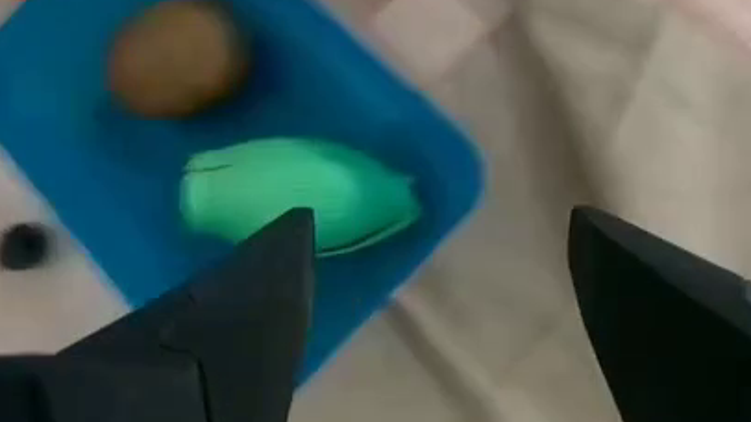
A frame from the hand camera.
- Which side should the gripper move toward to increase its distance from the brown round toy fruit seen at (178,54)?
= right
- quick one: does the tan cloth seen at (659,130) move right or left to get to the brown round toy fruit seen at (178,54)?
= left
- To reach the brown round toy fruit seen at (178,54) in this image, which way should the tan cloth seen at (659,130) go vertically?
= up
